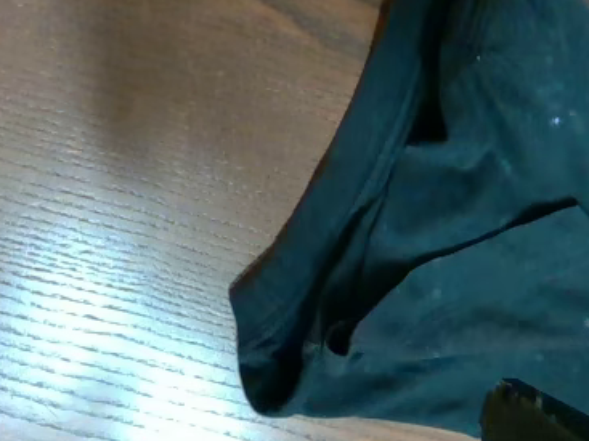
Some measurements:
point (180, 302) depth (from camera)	21 centimeters
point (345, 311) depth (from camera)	23 centimeters
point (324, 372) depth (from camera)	23 centimeters
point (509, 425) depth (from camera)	9 centimeters
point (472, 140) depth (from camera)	22 centimeters
